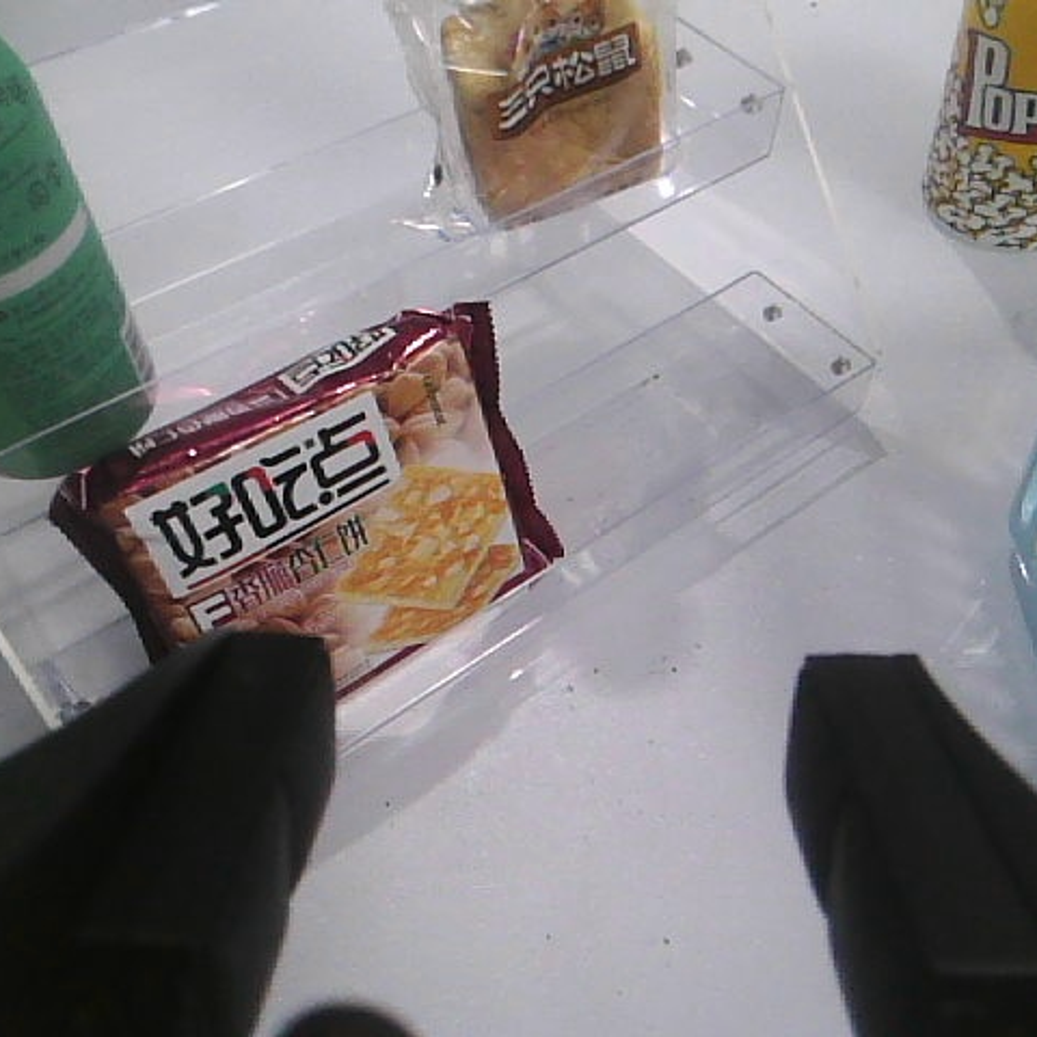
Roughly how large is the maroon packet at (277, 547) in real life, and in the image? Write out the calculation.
Actual size ~ 13.6 cm
Edges: (133, 617), (510, 434)
Size in pixels = sqrt((510 - 133)**2 + (617 - 434)**2) = 419 px
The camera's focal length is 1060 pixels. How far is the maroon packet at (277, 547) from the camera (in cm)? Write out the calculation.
Depth = focal length * actual size / size in pixels = 1060 * 13.6 / 419 = 34.4 cm
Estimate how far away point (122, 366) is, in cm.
32.9
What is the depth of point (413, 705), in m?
0.400
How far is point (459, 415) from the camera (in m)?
0.356
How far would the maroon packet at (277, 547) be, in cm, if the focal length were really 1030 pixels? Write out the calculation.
Depth = focal length * actual size / size in pixels = 1030 * 13.6 / 419 = 33.4 cm
